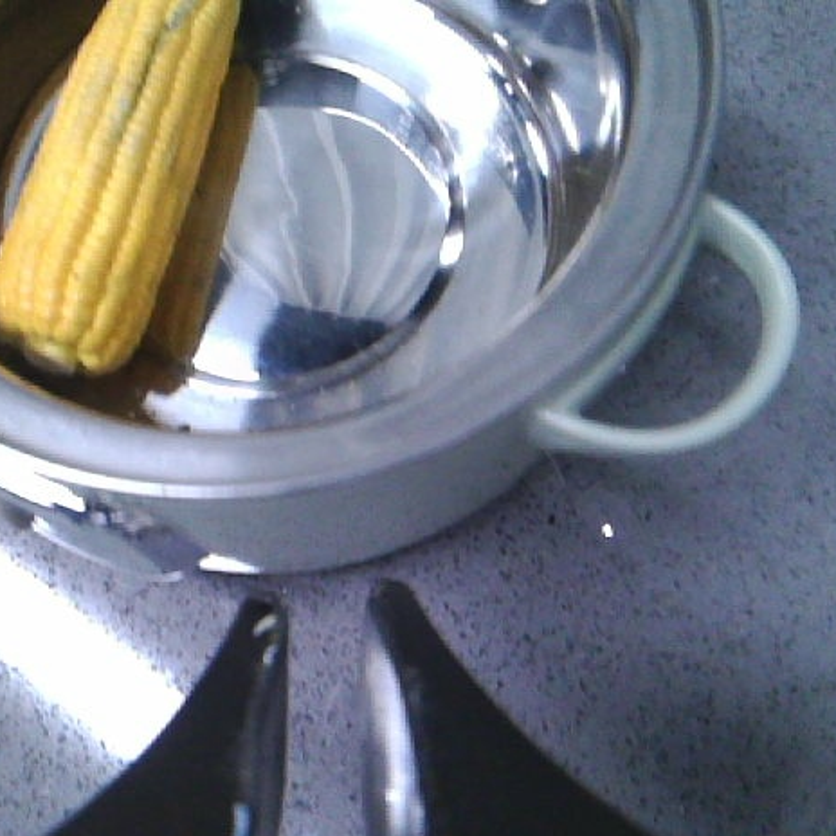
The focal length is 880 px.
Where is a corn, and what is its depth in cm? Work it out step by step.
Pixel: (85, 247)
Endpoints: (40, 148), (188, 199)
Apparent size = sqrt((188 - 40)**2 + (199 - 148)**2) = 157 px
Real size ~ 4.6 cm
Depth = focal length * real size / apparent size = 880 * 4.6 / 157 = 25.8 cm
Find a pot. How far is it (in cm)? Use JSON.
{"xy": [474, 211], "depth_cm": 30.3}
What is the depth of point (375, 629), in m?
0.106
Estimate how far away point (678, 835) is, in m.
0.285
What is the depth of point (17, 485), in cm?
20.8
